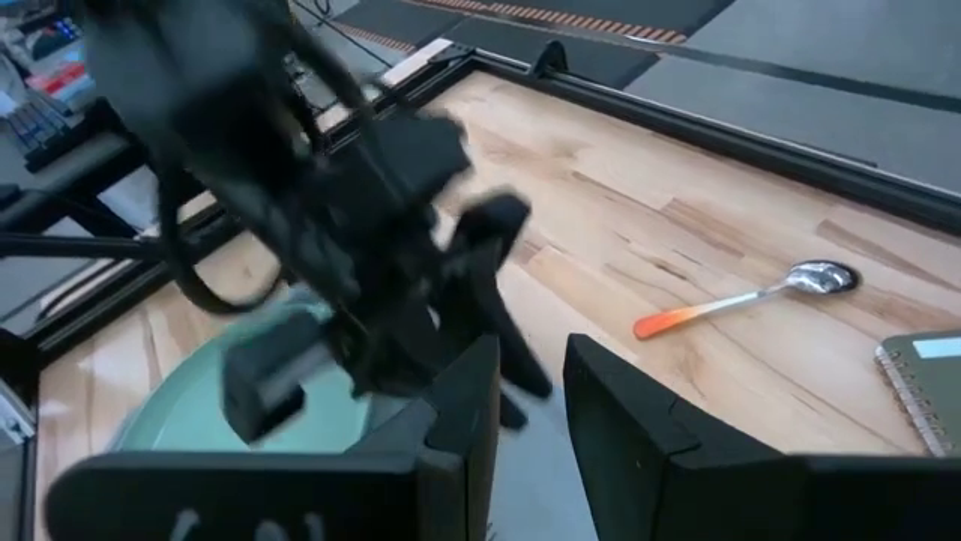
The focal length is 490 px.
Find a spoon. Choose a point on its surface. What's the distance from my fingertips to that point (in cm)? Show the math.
Where the fingertips would meet: pixel (532, 356), depth ≈ 10.9 cm
Spoon: pixel (816, 277), depth ≈ 36.9 cm
Ahead = object depth - fingertip depth = 36.9 - 10.9 = 26.0 cm
Right of the fingertips ≈ 24.2 cm
Down from the fingertips ≈ -1.5 cm
Straight-line distance = √(ahead² + right² + down²) = √(26.0² + 24.2² + (-1.5)²) = 35.6 cm
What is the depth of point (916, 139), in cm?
165.1
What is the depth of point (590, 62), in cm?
275.4
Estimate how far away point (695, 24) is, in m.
2.658
